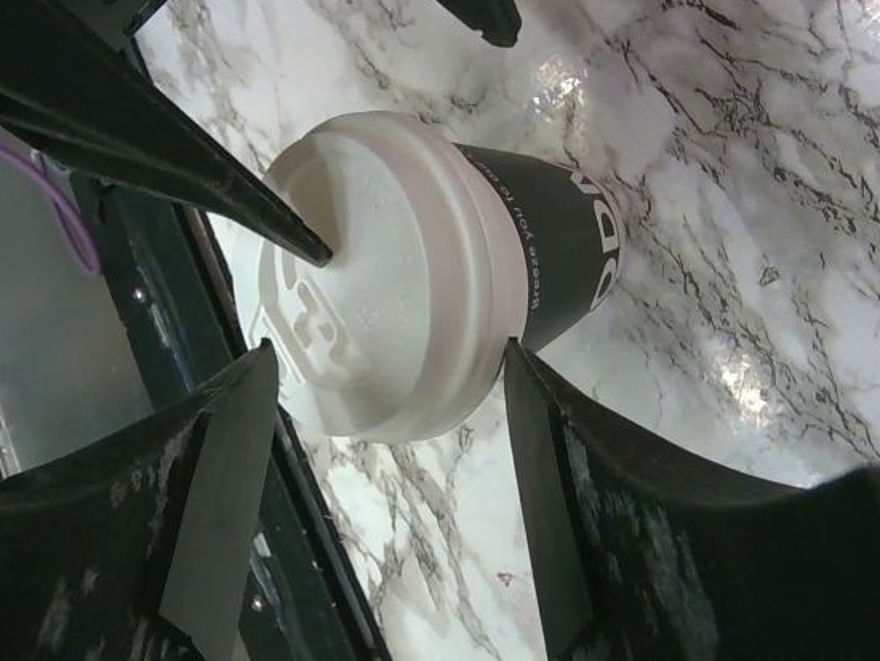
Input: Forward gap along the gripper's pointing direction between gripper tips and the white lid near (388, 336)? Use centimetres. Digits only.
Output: 0.5
